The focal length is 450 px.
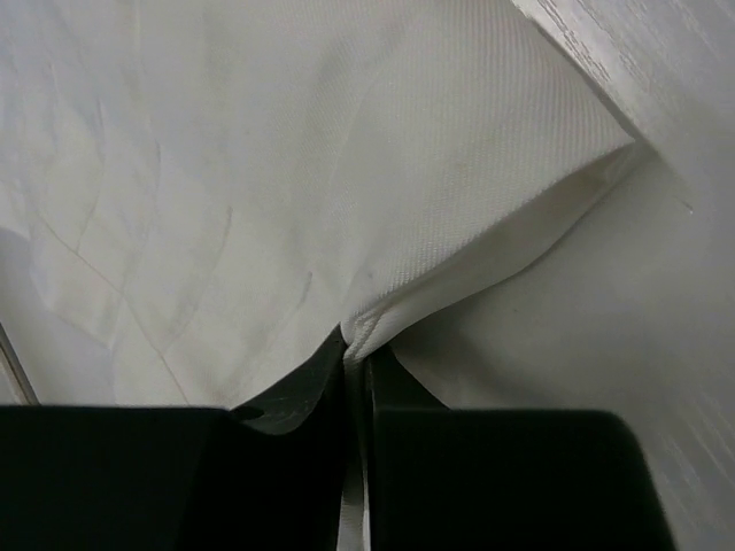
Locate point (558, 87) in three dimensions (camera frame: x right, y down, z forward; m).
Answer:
(0.041, -0.042, 0.099)

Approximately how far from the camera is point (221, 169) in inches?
6.75

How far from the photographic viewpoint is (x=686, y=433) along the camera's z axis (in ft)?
0.344

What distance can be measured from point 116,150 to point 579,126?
0.203 m

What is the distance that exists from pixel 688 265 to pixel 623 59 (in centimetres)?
4.7

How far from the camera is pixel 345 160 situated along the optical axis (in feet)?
0.444

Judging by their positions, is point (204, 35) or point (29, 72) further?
point (29, 72)

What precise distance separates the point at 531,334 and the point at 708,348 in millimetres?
39

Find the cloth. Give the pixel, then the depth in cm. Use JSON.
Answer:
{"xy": [345, 149], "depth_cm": 13.5}

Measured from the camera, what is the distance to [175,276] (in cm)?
20.5

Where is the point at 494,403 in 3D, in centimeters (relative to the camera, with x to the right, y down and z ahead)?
(3.5, 3.7, 13.1)

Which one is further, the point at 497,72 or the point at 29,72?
the point at 29,72

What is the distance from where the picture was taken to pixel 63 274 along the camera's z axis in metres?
0.276

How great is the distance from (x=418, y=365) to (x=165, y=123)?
14.1 cm

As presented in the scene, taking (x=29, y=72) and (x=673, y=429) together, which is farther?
(x=29, y=72)

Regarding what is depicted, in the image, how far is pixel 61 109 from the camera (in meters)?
0.231

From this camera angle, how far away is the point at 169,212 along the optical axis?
0.648 feet

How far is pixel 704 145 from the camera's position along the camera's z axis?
91 mm

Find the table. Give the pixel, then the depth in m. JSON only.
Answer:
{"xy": [597, 333], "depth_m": 0.111}
